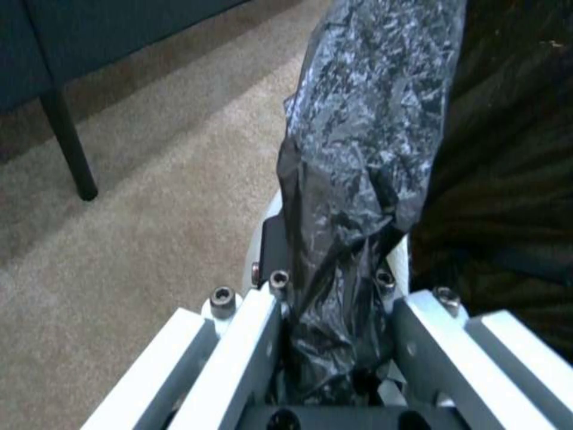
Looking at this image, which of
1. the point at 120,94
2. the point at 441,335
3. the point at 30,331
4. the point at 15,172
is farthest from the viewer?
the point at 120,94

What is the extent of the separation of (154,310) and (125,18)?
301 mm

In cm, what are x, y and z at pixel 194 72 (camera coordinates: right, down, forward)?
(-20.5, -23.8, 66.3)

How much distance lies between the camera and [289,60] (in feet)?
2.56

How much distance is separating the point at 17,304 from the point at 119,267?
4.96 inches

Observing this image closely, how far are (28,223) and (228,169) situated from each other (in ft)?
1.05

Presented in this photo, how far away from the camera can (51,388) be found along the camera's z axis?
1.218 feet

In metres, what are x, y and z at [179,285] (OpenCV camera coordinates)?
(-0.165, 0.087, 0.460)

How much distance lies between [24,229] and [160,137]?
23.6 cm

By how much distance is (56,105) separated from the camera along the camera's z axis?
395 millimetres

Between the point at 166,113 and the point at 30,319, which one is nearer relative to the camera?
the point at 30,319

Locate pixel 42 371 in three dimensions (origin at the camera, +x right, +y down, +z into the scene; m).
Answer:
(-0.313, 0.155, 0.376)

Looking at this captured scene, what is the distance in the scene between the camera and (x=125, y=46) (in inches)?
14.90

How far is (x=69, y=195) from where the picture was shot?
18.72 inches

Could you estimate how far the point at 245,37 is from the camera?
76.9cm

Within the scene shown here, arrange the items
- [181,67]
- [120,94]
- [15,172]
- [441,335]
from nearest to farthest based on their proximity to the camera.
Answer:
[441,335], [15,172], [120,94], [181,67]

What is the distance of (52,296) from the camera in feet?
1.35

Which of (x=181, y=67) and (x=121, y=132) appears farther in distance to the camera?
(x=181, y=67)

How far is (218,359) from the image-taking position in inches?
2.78

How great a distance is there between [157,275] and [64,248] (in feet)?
0.46

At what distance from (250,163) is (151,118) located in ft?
0.68

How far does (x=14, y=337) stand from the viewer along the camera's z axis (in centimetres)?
38.4
